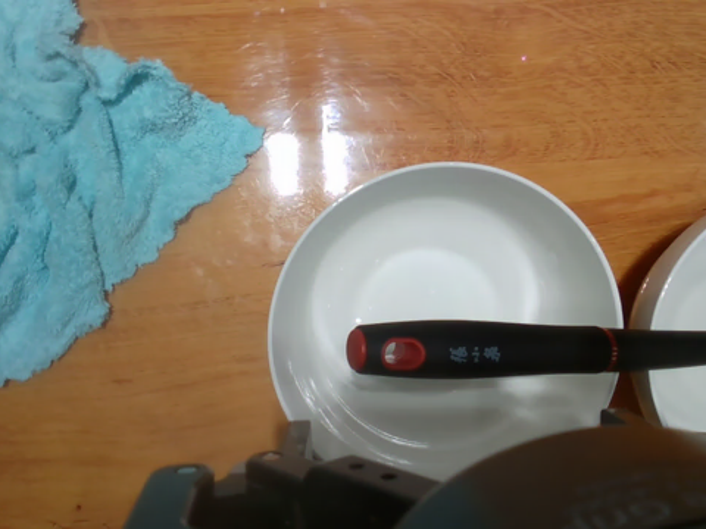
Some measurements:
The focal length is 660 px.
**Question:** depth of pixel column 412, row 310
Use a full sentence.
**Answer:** Pixel column 412, row 310 appears at a camera distance of 16.4 inches.

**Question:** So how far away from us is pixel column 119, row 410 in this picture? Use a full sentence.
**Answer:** Along the camera's viewing axis, pixel column 119, row 410 is 16.8 inches out.

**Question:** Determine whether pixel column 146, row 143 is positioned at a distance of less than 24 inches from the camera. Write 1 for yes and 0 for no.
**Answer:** 1

